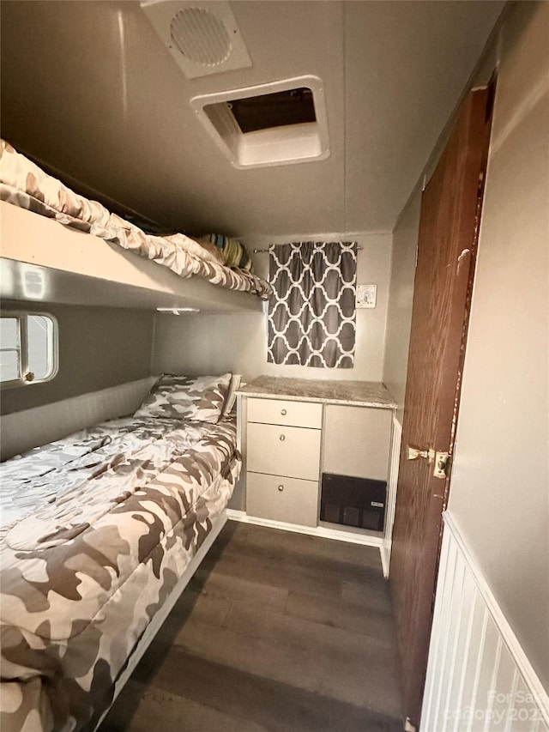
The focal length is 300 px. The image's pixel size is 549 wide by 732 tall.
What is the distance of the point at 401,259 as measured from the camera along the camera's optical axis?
2.01 m

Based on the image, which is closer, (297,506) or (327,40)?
(327,40)

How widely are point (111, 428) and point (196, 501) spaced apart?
1029 millimetres

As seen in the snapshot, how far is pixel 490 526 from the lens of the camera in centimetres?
69

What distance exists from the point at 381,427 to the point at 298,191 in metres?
1.53

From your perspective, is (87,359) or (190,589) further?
(87,359)

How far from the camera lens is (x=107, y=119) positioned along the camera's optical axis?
1.17 m

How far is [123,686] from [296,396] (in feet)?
5.17

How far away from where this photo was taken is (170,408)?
7.94 ft

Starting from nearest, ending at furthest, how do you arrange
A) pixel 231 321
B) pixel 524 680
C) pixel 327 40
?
pixel 524 680, pixel 327 40, pixel 231 321

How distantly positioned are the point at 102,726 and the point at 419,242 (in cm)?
228

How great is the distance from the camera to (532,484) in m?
0.55

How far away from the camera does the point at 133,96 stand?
1046mm

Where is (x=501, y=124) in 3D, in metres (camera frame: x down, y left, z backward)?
(-0.61, -0.57, -0.75)

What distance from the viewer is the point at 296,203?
1.90m

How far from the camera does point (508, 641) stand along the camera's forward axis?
0.58m

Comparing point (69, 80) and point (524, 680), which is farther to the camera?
point (69, 80)

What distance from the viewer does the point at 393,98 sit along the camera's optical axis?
1037 millimetres

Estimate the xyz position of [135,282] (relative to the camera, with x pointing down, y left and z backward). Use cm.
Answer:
(-32, 53, -114)

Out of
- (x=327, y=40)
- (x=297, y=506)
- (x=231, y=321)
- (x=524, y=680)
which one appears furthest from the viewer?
(x=231, y=321)

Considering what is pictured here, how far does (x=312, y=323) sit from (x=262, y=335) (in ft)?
1.59

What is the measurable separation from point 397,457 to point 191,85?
1.90 meters

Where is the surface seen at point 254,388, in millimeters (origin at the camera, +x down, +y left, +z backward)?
(166, 150, -2223)
